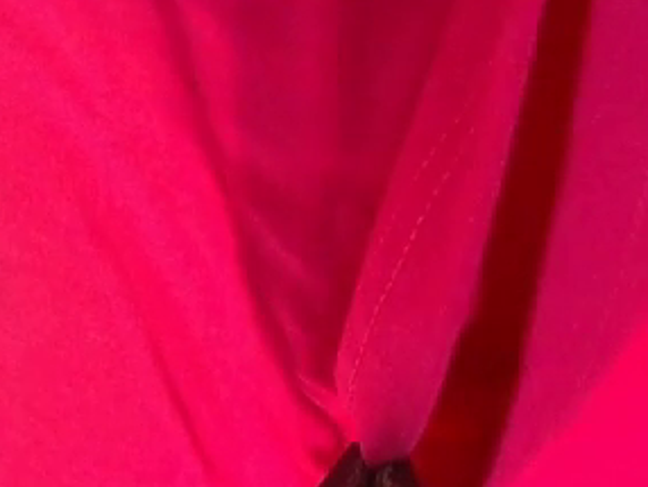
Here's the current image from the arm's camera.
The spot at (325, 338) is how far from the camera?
Approximately 17.4 centimetres.
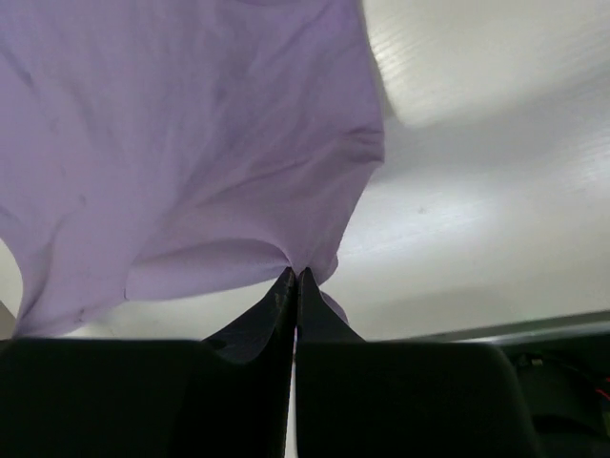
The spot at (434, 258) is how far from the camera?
Approximately 30.9 centimetres.
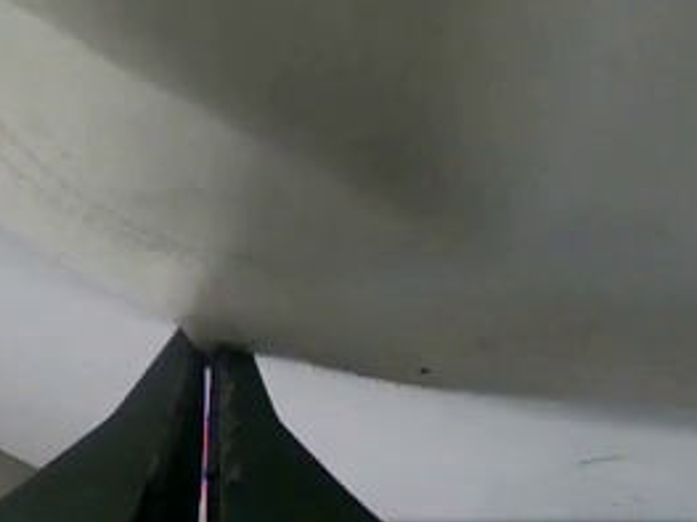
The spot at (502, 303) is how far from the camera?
Approximately 10.9 centimetres.
